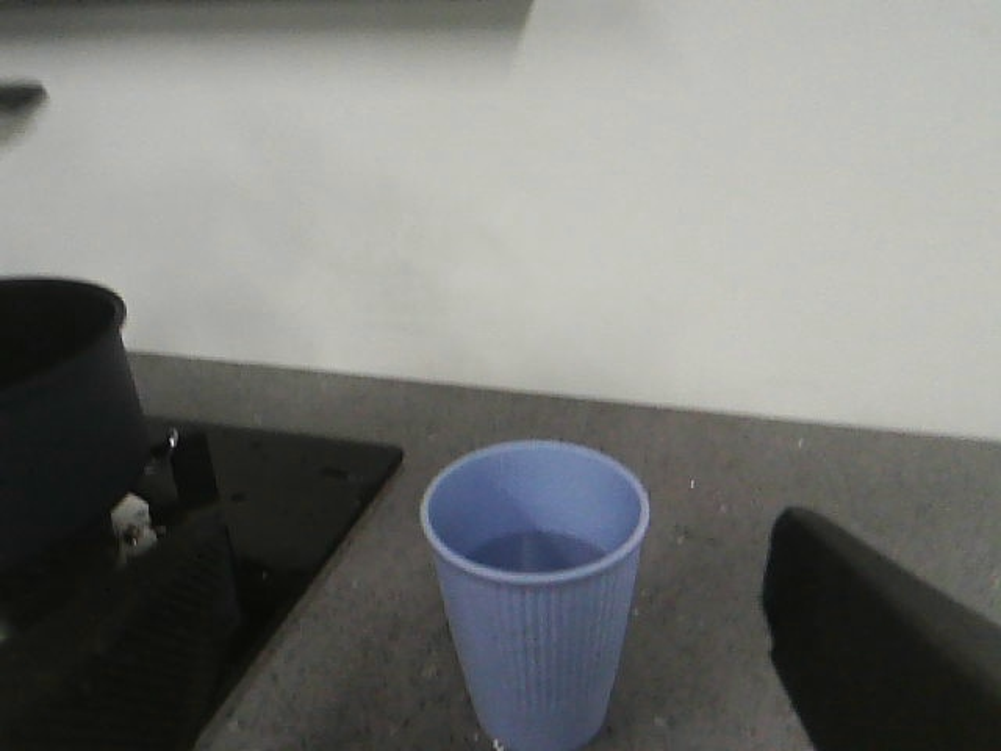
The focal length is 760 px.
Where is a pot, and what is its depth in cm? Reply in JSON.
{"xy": [74, 445], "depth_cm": 32.3}
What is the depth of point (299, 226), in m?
0.565
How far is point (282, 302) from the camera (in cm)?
60.2
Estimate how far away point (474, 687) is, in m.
0.297
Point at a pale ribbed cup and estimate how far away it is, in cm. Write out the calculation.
Pixel: (540, 632)
Edges: (443, 596), (631, 596)
Size in pixels = 631 - 443 = 188 px
Actual size ~ 6.6 cm
Depth = focal length * actual size / size in pixels = 760 * 6.6 / 188 = 26.7 cm
